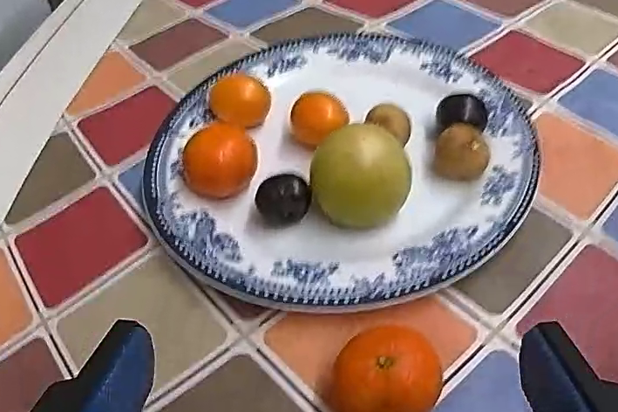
Input: What should the robot do to move the loose orange @ (387, 378) to where the big green-yellow fruit @ (361, 175) is? Give the distances along the camera's left/right, up/down and forward/back.
Output: 7 millimetres left; 71 millimetres up; 63 millimetres forward
Input: Is the big green-yellow fruit @ (361, 175) too wide for a 67 millimetres grip? Return a boolean.
Output: false
